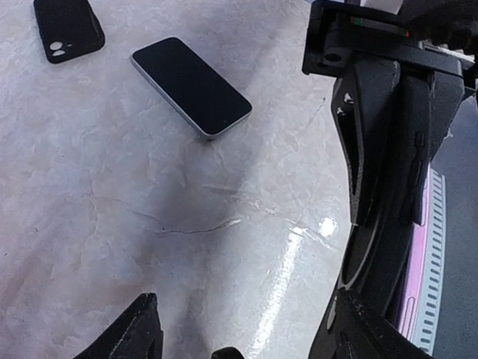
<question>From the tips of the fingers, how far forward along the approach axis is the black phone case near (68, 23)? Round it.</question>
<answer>30 cm forward.</answer>
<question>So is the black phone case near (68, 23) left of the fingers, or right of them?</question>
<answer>The black phone case near (68, 23)? left.</answer>
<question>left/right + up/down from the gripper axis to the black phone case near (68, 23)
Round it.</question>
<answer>It's 22 cm left and 10 cm up in the gripper's frame.</answer>
